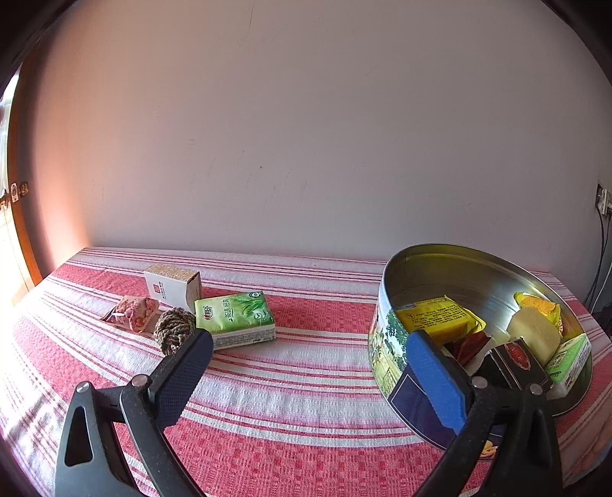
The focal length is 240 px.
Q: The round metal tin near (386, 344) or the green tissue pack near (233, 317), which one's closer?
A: Of the green tissue pack near (233, 317) and the round metal tin near (386, 344), the camera is closer to the round metal tin.
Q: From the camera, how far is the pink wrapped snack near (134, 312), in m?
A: The pink wrapped snack near (134, 312) lies at roughly 0.199 m from the camera.
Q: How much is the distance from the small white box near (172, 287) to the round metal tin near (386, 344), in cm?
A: The round metal tin near (386, 344) lies at a distance from the small white box near (172, 287) of about 22.3 cm.
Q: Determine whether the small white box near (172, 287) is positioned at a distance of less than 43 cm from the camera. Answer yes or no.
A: yes
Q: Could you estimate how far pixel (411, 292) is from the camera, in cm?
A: Pixel (411, 292) is at a depth of 28.4 cm.
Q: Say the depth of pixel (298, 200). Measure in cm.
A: In this image, the depth of pixel (298, 200) is roughly 34.2 cm.
